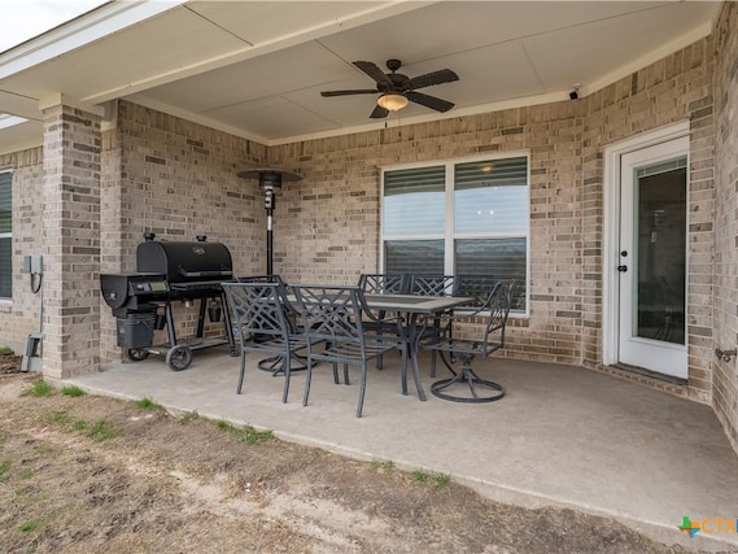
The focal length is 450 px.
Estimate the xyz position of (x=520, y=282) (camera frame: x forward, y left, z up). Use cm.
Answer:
(493, -167, -6)

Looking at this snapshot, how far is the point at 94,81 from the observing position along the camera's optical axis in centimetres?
377

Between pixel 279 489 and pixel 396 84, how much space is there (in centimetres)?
297

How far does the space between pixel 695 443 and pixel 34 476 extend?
12.1 ft

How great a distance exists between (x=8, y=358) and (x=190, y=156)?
3.43m

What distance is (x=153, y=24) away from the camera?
287cm

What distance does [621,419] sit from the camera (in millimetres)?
2944

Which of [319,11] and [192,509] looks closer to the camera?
[192,509]

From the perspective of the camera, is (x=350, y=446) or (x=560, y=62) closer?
(x=350, y=446)

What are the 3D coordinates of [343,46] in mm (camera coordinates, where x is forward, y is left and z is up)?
(3555, 204, 1819)

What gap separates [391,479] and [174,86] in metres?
4.15

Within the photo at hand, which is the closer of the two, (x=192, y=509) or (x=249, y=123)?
(x=192, y=509)

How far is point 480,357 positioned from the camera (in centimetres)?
487

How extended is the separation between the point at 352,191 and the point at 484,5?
3.04 meters

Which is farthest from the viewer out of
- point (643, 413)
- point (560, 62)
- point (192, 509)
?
point (560, 62)

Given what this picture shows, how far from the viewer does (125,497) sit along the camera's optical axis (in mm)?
2217

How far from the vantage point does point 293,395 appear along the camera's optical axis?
3481 mm

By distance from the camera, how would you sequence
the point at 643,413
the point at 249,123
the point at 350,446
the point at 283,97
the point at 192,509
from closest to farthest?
the point at 192,509
the point at 350,446
the point at 643,413
the point at 283,97
the point at 249,123

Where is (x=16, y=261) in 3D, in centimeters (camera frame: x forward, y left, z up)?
(627, 487, 21)

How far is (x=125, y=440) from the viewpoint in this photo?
288 cm

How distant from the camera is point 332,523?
1.94 metres

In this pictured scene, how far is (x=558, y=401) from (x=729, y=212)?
64.7 inches

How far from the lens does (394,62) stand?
378 cm
